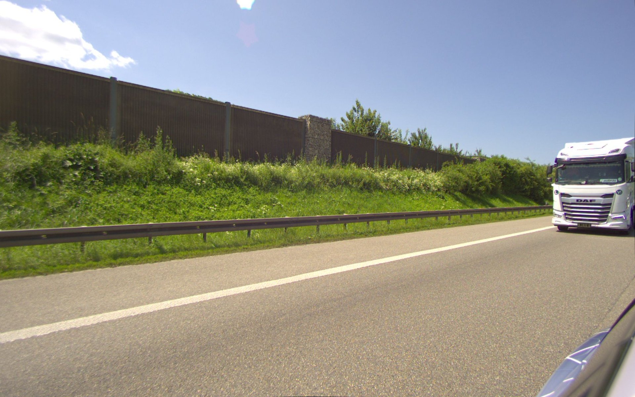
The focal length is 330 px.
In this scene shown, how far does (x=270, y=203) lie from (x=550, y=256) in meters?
9.80

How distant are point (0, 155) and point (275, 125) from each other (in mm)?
11510

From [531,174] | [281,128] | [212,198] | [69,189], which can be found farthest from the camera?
[531,174]

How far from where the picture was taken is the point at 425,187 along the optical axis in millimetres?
23592

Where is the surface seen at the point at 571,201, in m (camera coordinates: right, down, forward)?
(10.91, 0.28, 13.85)

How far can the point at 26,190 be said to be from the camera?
938 centimetres

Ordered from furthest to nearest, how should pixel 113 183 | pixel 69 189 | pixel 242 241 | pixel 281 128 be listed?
pixel 281 128 → pixel 113 183 → pixel 69 189 → pixel 242 241

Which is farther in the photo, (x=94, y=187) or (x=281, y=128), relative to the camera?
(x=281, y=128)

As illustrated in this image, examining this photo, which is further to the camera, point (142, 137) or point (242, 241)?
point (142, 137)

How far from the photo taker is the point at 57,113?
11.9 meters

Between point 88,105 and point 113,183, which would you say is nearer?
point 113,183

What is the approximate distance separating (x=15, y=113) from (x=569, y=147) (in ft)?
70.6

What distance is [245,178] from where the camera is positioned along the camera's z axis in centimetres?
1436

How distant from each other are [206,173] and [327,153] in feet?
30.5

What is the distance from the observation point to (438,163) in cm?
3143

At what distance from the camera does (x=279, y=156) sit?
18562 mm

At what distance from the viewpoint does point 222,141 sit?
16210mm

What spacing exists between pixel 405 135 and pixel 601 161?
849 inches

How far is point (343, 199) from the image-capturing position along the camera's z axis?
1694 centimetres

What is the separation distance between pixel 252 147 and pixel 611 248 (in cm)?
1468

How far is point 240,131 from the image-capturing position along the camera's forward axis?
1690cm

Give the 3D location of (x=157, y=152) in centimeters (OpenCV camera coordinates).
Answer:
(-606, -160, 1276)

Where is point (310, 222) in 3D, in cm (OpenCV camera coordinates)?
(-9, 87, 1055)
